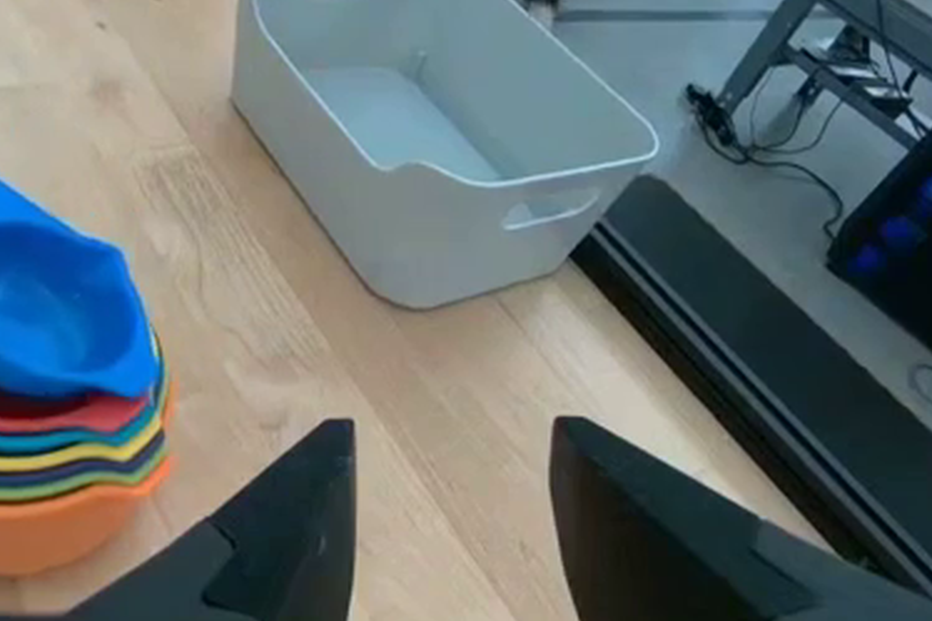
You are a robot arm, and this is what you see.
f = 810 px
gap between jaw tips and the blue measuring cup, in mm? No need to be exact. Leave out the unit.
146

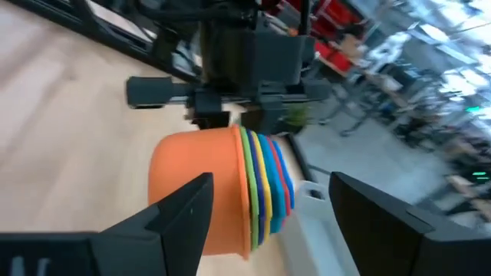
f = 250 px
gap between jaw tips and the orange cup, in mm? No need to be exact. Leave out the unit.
60

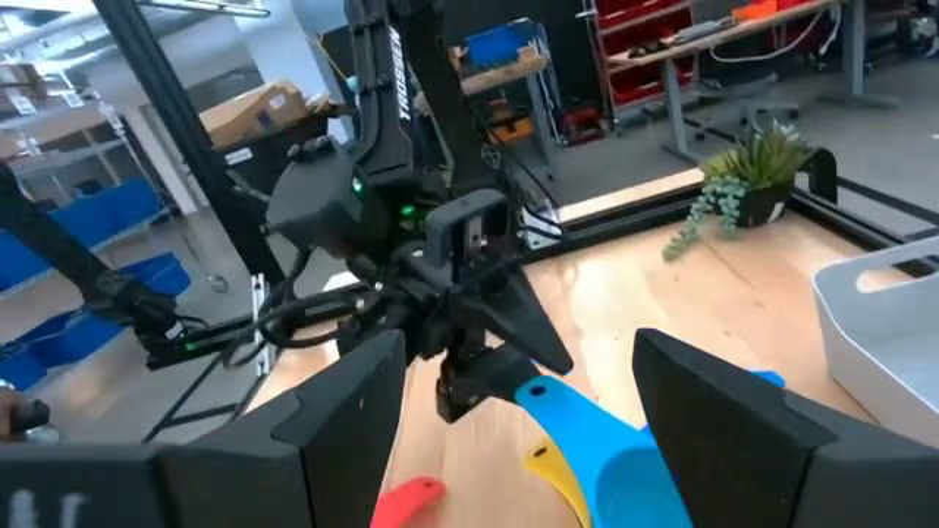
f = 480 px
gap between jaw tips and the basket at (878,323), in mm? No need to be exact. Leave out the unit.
382

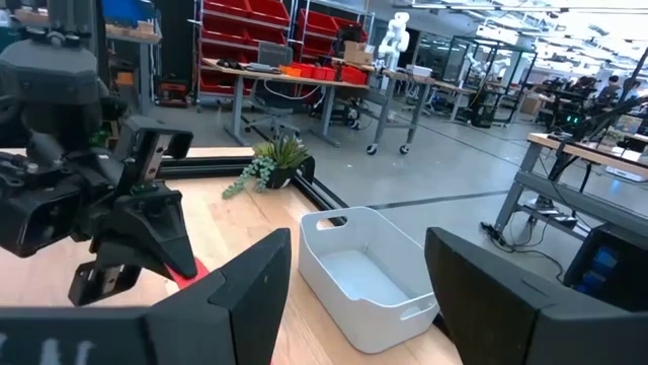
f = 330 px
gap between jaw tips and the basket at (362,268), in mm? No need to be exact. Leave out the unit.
417

